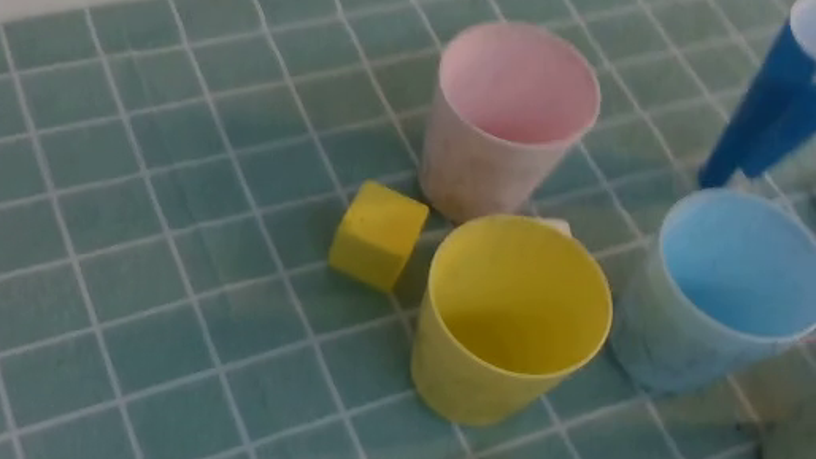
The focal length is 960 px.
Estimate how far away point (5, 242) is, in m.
0.49
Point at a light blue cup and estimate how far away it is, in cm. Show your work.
Position in the image: (718, 297)
Endpoints: (669, 391), (777, 208)
Apparent span = sqrt((777 - 669)^2 + (391 - 208)^2) = 212 px
True span: about 9.8 cm
Distance = focal length * true span / apparent span = 960 * 9.8 / 212 = 44.4 cm
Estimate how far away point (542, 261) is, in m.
0.43
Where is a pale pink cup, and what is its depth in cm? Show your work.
Position in the image: (518, 94)
Endpoints: (425, 192), (561, 39)
Apparent span = sqrt((561 - 425)^2 + (192 - 39)^2) = 205 px
True span: about 10.0 cm
Distance = focal length * true span / apparent span = 960 * 10.0 / 205 = 46.8 cm
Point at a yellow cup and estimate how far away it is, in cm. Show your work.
Position in the image: (518, 297)
Endpoints: (494, 421), (536, 221)
Apparent span = sqrt((536 - 494)^2 + (421 - 221)^2) = 204 px
True span: about 9.5 cm
Distance = focal length * true span / apparent span = 960 * 9.5 / 204 = 44.7 cm
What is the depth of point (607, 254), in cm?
52.3
